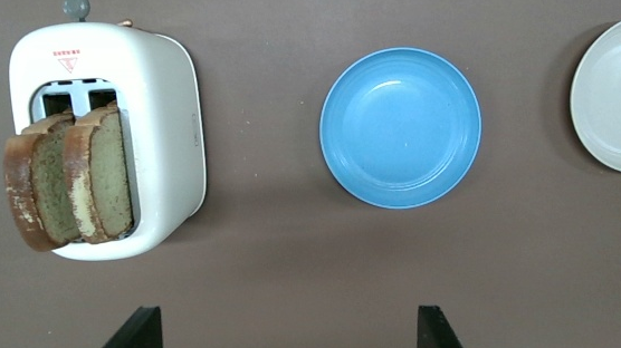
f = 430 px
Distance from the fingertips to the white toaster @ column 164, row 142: 29.2 centimetres.
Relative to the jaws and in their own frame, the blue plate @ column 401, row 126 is 11.4 centimetres right, 6.0 centimetres up and 39.0 centimetres forward.
